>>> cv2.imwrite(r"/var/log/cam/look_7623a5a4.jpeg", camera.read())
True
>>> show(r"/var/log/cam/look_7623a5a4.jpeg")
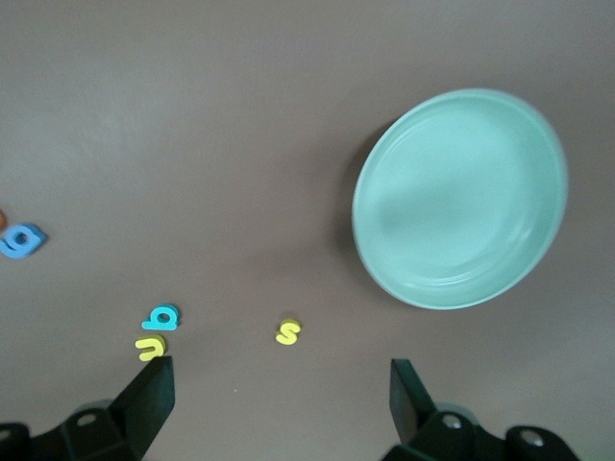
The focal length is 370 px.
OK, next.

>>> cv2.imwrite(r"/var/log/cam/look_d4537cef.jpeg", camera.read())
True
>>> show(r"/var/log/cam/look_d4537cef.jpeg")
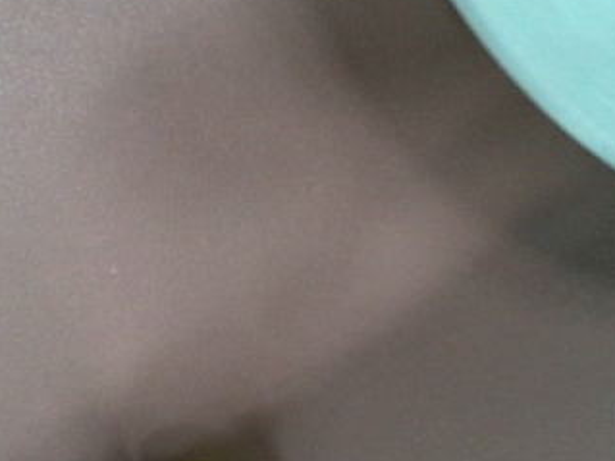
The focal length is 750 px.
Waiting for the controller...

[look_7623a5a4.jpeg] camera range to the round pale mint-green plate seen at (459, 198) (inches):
13.8
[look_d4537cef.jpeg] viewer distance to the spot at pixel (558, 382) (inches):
6.0
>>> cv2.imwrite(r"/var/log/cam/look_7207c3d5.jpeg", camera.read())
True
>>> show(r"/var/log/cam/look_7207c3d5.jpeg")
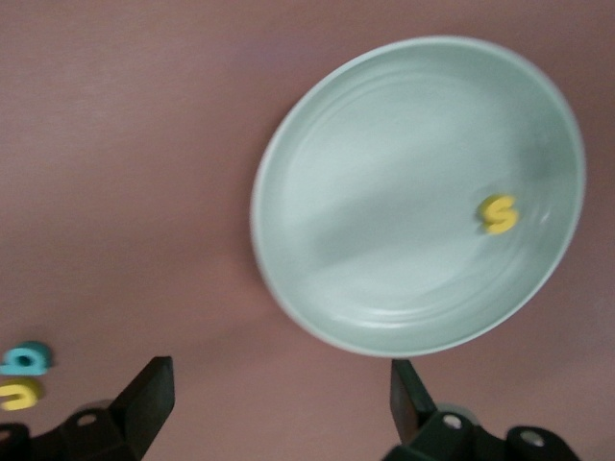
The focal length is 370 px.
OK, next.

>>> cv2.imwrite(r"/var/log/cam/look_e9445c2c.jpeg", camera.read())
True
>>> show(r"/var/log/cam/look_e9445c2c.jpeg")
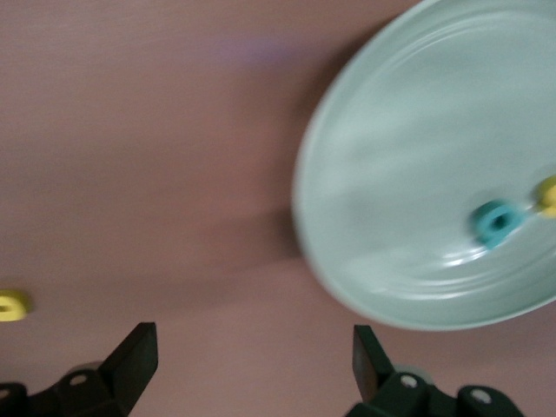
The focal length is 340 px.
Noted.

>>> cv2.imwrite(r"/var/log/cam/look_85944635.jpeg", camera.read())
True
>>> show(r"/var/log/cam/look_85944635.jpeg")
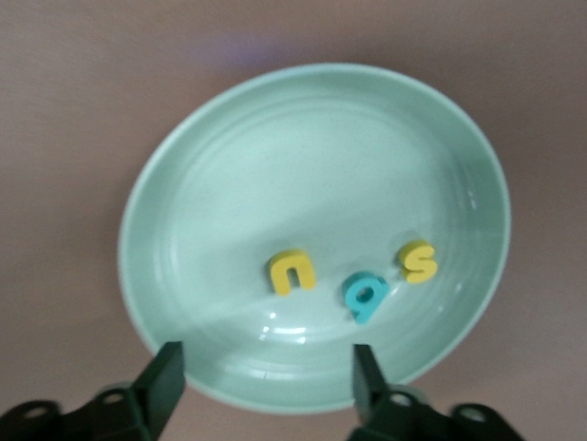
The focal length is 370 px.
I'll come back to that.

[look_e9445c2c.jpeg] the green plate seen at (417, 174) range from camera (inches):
7.6
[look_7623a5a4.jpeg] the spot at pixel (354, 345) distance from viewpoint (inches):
15.2
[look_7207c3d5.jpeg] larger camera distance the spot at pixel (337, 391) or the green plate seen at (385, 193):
spot at pixel (337, 391)
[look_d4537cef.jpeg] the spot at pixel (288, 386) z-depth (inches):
5.9
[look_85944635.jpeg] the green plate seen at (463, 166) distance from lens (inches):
7.3
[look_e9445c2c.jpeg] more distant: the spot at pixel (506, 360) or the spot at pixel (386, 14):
spot at pixel (506, 360)
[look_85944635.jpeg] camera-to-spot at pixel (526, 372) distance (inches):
10.7
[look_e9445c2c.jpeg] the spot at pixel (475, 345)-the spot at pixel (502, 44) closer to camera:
spot at pixel (502, 44)
